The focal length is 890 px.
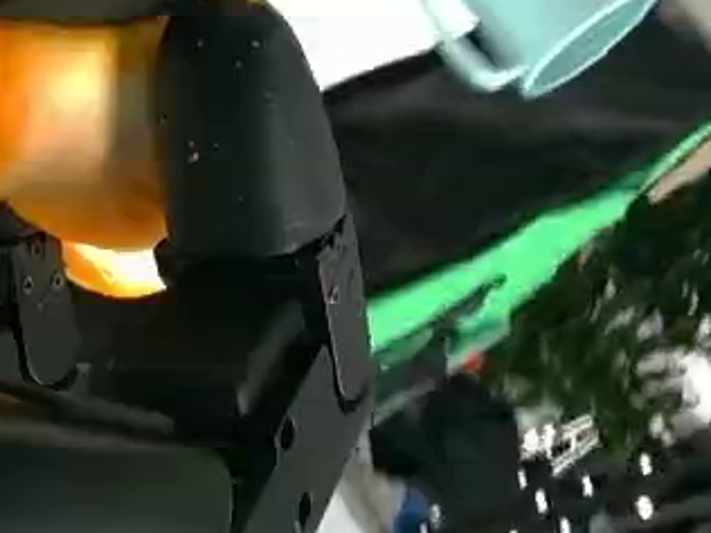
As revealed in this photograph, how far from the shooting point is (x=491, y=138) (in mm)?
911

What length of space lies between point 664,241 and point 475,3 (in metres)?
4.01

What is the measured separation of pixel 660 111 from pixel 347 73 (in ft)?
1.77

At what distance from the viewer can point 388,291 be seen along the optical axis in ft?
2.72

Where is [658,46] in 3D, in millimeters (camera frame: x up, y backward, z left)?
(244, -1007, -330)

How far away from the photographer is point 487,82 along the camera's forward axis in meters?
0.44

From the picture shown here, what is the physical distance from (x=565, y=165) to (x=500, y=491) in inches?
93.11

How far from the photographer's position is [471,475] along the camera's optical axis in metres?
3.12

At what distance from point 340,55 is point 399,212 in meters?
0.35

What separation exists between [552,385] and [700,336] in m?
0.70

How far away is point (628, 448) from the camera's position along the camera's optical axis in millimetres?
4386

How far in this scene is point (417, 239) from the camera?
85.2 centimetres

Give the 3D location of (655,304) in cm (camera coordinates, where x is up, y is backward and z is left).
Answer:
(-17.4, -426.0, -136.8)

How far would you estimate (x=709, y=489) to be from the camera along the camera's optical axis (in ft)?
15.47

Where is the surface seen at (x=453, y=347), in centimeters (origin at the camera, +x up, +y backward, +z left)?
(-12.4, -138.7, -14.6)

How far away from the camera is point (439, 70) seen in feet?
3.02

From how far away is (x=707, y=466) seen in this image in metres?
4.73
